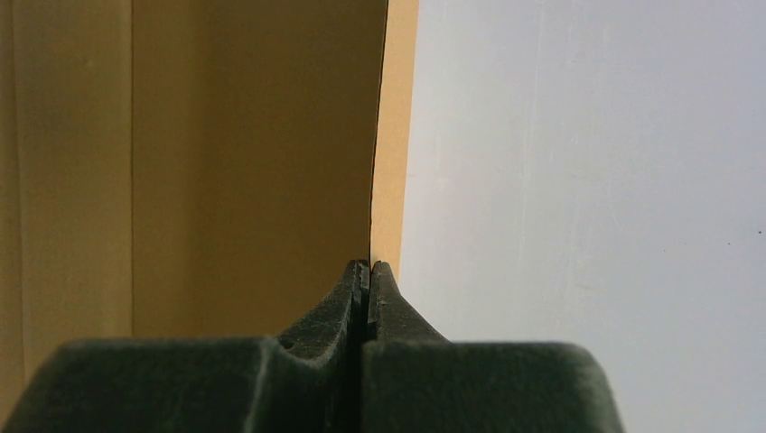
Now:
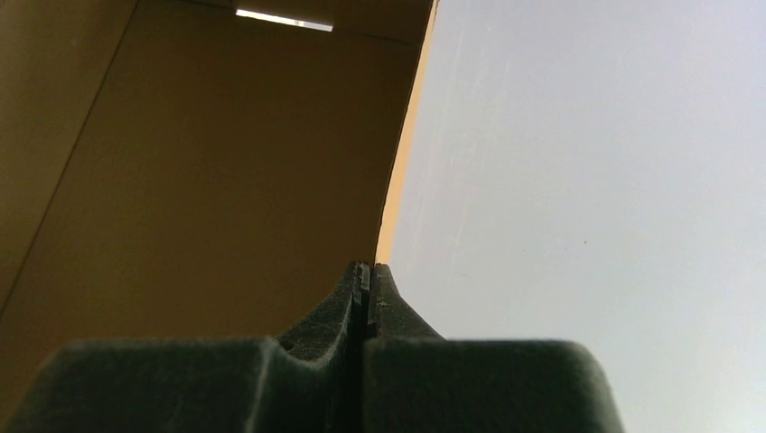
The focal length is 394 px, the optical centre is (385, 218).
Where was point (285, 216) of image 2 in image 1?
[285, 219]
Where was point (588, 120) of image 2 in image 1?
[738, 73]
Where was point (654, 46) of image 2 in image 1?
out of view
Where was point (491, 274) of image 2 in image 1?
[625, 287]
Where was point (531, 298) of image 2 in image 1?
[688, 314]
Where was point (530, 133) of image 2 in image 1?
[651, 108]
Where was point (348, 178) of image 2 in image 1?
[344, 168]
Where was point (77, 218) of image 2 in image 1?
[123, 244]
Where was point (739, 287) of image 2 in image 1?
out of view
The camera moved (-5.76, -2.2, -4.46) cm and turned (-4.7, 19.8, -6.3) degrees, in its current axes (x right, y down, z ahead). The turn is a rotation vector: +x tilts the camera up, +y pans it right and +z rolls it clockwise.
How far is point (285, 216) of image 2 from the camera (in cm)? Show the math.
Match in image 1: (285, 219)
Lens distortion: small
With the camera's turn undone = (285, 219) rotated by (4.7, -19.8, 6.3) degrees = (121, 162)
Shift in x = 121 - 285 = -164 px
Pixels from centre = 121 - 385 = -264 px
Depth = (focal length * move right - pixels from centre * move ahead) / shift = (394 * (-5.76) - (-264) * (-4.46)) / (-164) = (-2269.44 - 1177.44) / (-164) = -3446.88 / (-164) = 21.0 cm
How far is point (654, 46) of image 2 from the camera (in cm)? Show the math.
Match in image 1: out of view, so can't triangulate
Depth by eye: about 58.5 cm
